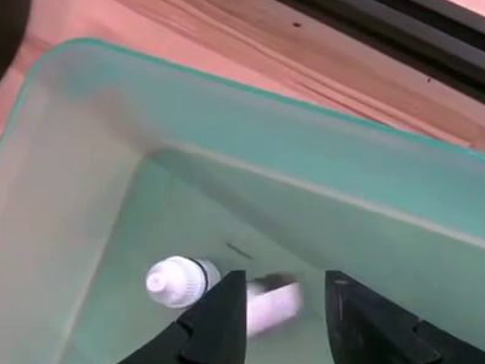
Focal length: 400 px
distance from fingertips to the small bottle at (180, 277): 4 cm.
